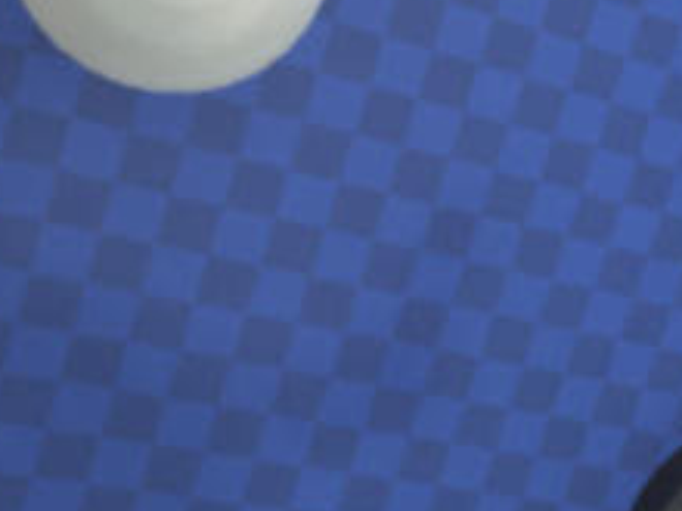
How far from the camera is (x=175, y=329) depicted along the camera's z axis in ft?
1.202

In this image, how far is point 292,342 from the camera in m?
0.374

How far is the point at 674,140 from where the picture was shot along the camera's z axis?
0.374 meters

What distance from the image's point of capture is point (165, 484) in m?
0.381

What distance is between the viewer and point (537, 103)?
0.363 meters

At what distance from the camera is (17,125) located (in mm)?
342

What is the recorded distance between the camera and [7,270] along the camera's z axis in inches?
13.93
